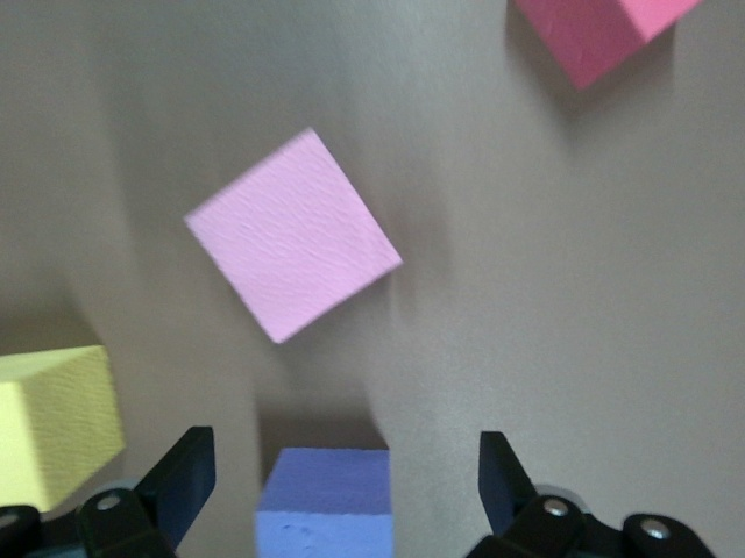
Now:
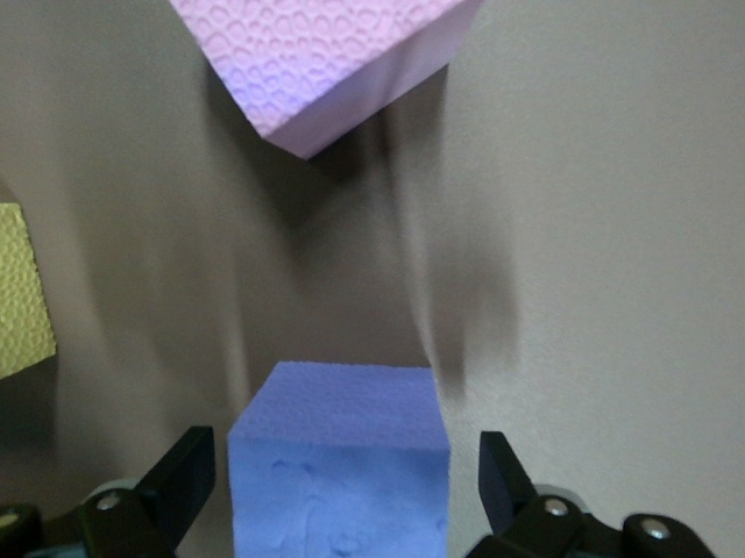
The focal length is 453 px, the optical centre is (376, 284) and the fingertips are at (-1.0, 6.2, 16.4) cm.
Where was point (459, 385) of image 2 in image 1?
[409, 462]
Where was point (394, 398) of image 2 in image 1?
[361, 476]
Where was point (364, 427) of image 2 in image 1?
[340, 500]
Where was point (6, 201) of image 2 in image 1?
[97, 344]
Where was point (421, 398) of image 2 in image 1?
[379, 476]
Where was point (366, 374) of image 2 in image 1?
[343, 457]
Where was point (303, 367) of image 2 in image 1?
[300, 453]
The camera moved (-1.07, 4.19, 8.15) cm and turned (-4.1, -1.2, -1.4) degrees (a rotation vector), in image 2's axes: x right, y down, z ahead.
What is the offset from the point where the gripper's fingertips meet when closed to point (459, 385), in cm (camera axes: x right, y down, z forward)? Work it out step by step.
Match in image 1: (409, 462)
Lens distortion: small
With the camera's turn undone = (409, 462) rotated by (4.1, 1.2, 1.4) degrees = (414, 427)
Parallax in x = 414 - 459 = -45 px
Pixels from centre = 414 - 376 = 38 px
Depth = (focal length * move right - pixels from centre * move ahead) / parallax = (453 * (-1.07) - 38 * 8.15) / (-45) = (-484.71 - 309.7) / (-45) = -794.41 / (-45) = 17.7 cm
Right of the camera = (x - centre x) * depth / focal length = (459 - 376) * 17.7 / 453 = 3.2 cm
Down from the camera = (y - centre y) * depth / focal length = (385 - 284) * 17.7 / 453 = 3.9 cm
From the fingertips = (right, down, depth) - fingertips = (3.2, 3.9, 17.7) - (-1.0, 6.2, 16.4) = (4.2, -2.3, 1.3) cm
If I closed now, would that point be between the fingertips? no
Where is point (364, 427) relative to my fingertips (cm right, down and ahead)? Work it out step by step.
Match in image 1: (340, 500)
Lens distortion: small, but there's too little parallax to triangulate reliably
Depth ~ 12.6 cm
Right of the camera = (x - centre x) * depth / focal length = (364 - 376) * 12.6 / 453 = -0.3 cm
Down from the camera = (y - centre y) * depth / focal length = (427 - 284) * 12.6 / 453 = 4.0 cm
From the fingertips = (right, down, depth) - fingertips = (-0.3, 4.0, 12.6) - (-1.0, 6.2, 16.4) = (0.7, -2.2, -3.8) cm
If I closed now, would that point be between the fingertips? no
